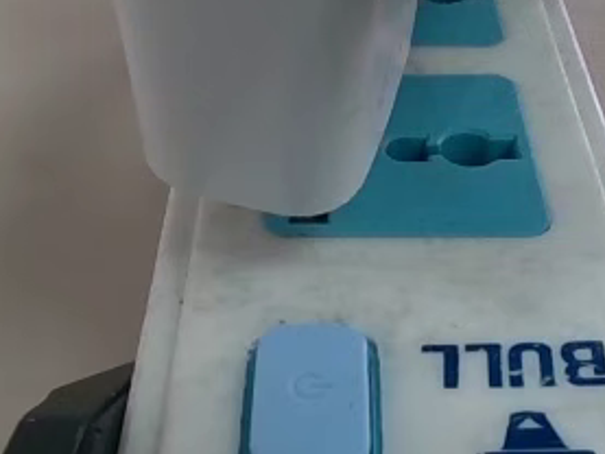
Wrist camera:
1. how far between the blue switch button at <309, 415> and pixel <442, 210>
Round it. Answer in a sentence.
They're about 4 cm apart.
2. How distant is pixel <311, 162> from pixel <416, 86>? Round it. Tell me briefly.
Around 4 cm.
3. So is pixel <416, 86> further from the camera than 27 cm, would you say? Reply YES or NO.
NO
